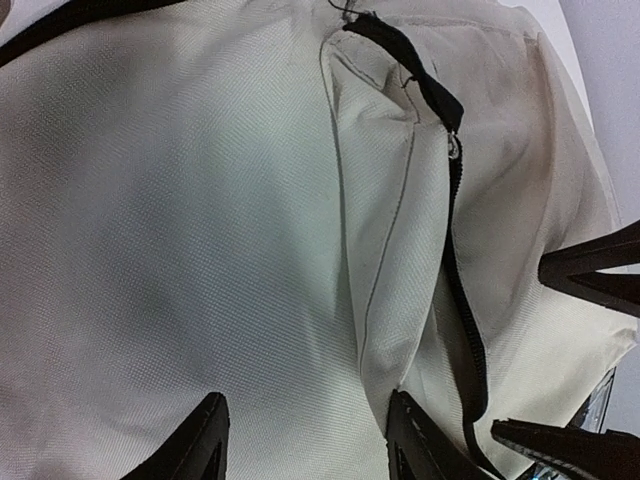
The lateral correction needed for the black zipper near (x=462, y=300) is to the right.
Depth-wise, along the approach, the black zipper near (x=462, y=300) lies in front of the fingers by 37 millimeters.
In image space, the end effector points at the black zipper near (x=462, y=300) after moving up.
